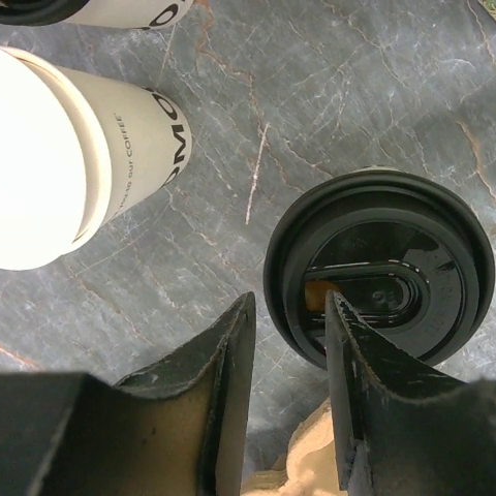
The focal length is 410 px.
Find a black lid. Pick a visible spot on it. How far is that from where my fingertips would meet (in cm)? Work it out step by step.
Where the fingertips would meet: pixel (290, 300), depth ≈ 14.9 cm
Black lid: pixel (382, 237), depth ≈ 14.1 cm
Forward = object depth - fingertip depth = 14.1 - 14.9 = -0.8 cm
Right of the fingertips ≈ 3.2 cm
Down from the fingertips ≈ -2.3 cm
Distance = sqrt(forward^2 + right^2 + down^2) = sqrt((-0.8)^2 + 3.2^2 + (-2.3)^2) = 4.0 cm
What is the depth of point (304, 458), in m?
0.28
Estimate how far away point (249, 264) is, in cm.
29.5
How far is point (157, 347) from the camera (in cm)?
33.8
